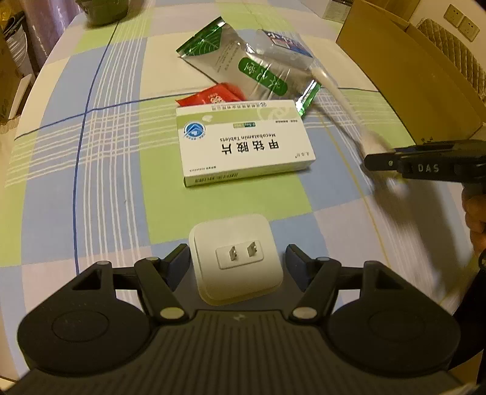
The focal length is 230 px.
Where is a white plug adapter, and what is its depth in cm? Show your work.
Pixel: (235, 261)
Edge pixels: (194, 267), (276, 250)
Size in the image = √((276 − 194)² + (267 − 250)²) = 84 px
True size ≈ 5.5 cm
Distance from the camera = focal length × true size / size in the image = 230 × 5.5 / 84 = 15.1 cm
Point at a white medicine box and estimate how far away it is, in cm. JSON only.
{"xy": [243, 146], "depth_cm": 18.9}
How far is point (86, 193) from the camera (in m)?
0.177
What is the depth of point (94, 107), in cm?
21.9
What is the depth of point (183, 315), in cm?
6.0
